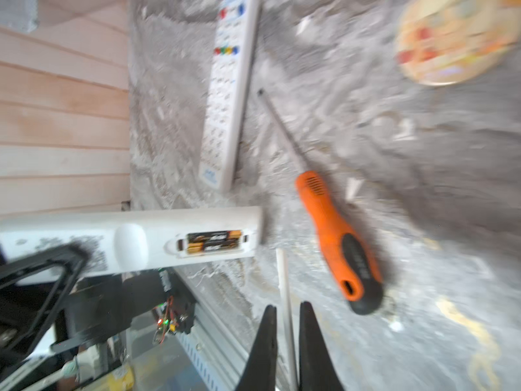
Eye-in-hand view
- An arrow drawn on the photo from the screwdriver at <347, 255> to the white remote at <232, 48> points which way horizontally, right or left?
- Left.
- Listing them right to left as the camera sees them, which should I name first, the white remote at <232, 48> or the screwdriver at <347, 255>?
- The screwdriver.
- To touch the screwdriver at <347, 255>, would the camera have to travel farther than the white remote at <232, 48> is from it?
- No.
